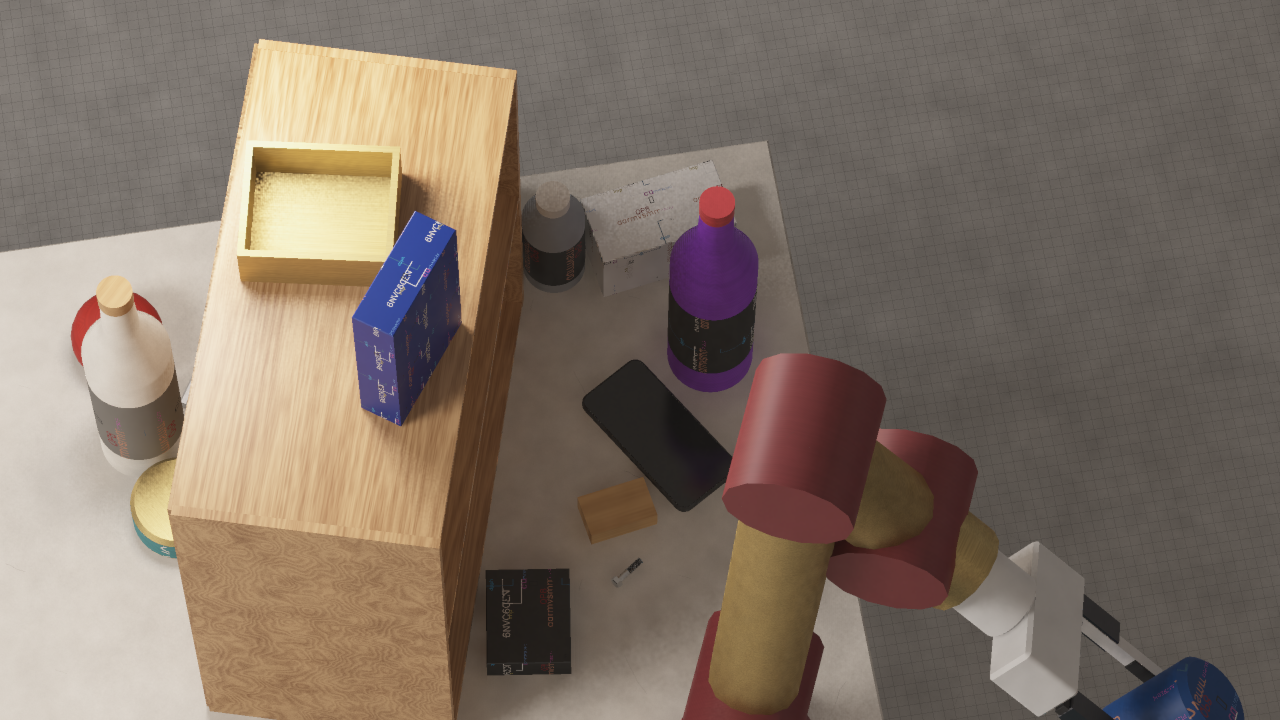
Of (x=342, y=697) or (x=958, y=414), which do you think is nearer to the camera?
(x=342, y=697)

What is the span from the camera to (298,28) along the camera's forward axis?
18.104ft

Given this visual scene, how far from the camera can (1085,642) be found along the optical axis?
5.222m

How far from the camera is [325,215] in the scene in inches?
158.21

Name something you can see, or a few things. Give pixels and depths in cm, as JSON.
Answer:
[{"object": "bottle", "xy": [131, 382], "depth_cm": 422.2}, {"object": "box", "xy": [643, 225], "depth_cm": 442.3}]

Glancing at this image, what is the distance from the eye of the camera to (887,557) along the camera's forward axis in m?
3.779

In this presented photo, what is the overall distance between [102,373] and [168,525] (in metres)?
0.183

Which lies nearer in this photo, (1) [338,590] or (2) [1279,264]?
(1) [338,590]

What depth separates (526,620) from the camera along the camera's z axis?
14.148ft

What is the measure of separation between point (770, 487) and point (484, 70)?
622 millimetres

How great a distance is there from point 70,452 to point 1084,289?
1.398 meters

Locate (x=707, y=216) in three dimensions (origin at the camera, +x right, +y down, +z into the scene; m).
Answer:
(0.056, -0.119, 4.173)

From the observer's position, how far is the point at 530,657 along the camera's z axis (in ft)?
14.102

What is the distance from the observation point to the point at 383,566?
3951 mm

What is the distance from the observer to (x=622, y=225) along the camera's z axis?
14.510 feet

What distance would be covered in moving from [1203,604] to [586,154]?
834 mm

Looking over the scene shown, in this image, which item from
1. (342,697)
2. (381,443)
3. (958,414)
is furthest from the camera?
(958,414)

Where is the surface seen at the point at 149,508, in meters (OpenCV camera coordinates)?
(-0.425, 0.129, 4.346)
